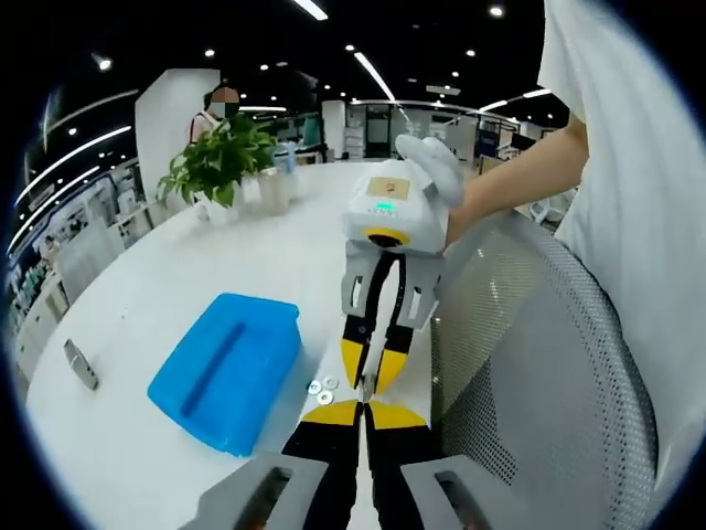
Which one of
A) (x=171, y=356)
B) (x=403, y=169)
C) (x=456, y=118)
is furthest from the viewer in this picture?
(x=456, y=118)

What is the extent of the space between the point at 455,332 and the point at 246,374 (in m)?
0.262

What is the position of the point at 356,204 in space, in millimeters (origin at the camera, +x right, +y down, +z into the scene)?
(-5, -48, 131)

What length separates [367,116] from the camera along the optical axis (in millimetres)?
4434

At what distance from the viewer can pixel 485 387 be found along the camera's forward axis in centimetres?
21.5

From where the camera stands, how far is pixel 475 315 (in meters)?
0.272

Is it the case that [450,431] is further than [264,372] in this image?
Yes

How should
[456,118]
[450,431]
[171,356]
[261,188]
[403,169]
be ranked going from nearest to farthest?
[403,169] → [171,356] → [450,431] → [261,188] → [456,118]

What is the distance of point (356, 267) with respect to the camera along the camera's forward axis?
7.78 inches

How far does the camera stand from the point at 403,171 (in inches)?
5.07

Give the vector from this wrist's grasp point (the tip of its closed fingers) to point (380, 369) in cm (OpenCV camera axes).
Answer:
(0.9, 1.0, 7.1)

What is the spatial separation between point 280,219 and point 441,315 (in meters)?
0.503

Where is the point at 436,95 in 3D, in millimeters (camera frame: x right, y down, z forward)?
(1627, -4364, 3789)

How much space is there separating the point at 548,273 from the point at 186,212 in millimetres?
1270

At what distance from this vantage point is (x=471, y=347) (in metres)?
0.257

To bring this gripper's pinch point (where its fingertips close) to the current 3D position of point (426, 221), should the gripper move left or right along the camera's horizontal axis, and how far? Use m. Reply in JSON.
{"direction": "right", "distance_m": 0.033}

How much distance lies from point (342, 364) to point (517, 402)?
190mm

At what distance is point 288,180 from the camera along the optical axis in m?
0.663

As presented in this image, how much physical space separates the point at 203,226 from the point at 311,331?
2.099 ft

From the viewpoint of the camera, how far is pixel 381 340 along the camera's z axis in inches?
10.70

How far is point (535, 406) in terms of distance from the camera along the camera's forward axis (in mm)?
149

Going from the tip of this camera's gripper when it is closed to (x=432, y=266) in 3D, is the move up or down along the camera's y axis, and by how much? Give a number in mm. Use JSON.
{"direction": "up", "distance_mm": 75}

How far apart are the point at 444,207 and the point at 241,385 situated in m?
0.259

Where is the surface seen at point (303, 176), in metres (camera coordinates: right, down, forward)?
(-0.333, -0.605, 1.139)

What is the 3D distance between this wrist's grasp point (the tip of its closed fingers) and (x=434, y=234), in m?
0.105

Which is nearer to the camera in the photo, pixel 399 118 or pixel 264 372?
pixel 264 372

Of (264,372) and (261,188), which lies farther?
(261,188)
